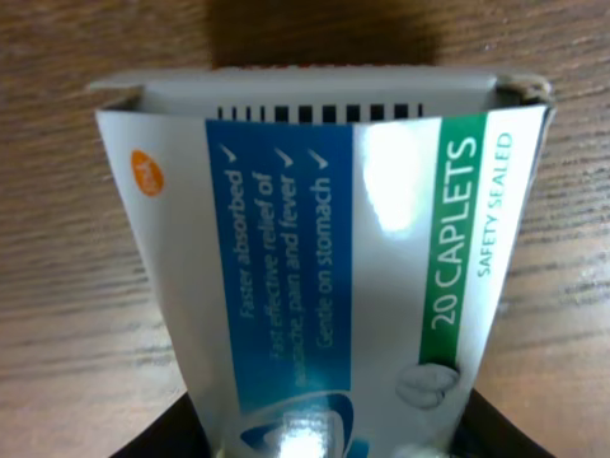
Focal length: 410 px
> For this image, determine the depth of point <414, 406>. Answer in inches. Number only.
2.5
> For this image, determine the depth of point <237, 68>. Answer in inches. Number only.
2.8
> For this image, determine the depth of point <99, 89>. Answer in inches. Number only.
3.0
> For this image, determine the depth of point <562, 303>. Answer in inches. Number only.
3.4
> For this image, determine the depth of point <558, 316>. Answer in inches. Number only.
3.5
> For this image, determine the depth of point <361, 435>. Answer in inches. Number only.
2.5
